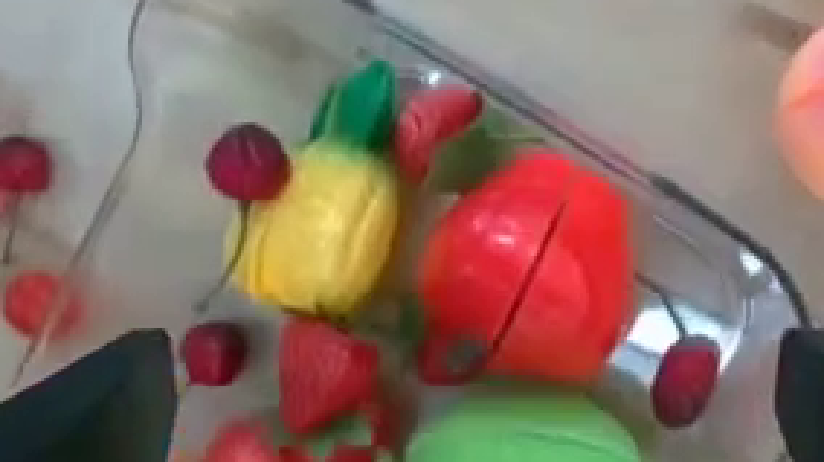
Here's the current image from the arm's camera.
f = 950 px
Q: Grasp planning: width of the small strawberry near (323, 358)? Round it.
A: 1 inch.
